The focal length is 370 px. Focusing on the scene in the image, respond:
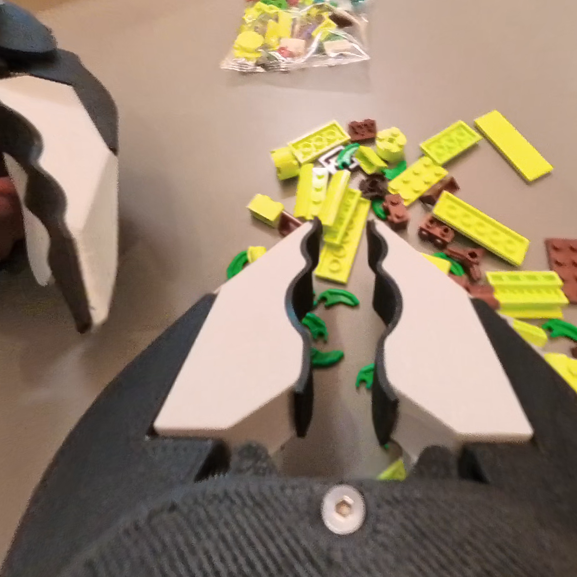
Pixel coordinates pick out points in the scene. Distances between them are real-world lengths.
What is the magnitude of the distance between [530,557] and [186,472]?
50 millimetres

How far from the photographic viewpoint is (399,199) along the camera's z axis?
0.563ft

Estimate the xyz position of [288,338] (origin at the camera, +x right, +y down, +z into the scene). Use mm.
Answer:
(1, 10, 84)

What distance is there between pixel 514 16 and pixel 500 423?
0.286 meters

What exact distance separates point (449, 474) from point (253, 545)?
3.0 cm

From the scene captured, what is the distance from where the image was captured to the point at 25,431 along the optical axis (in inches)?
7.00

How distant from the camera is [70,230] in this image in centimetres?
10.4

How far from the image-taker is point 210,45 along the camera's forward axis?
24.5 cm

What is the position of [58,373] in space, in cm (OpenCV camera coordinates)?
(-9.8, 3.5, 18.4)

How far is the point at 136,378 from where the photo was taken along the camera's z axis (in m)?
0.080

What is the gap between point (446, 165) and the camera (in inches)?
7.30

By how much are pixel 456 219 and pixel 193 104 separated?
0.568ft

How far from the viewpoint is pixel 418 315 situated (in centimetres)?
8.4

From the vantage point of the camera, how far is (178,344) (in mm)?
85

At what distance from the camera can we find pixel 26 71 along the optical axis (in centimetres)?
14.4

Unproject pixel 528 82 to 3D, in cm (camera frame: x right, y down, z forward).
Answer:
(14.8, -12.8, 19.5)

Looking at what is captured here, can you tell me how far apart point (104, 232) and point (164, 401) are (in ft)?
0.207
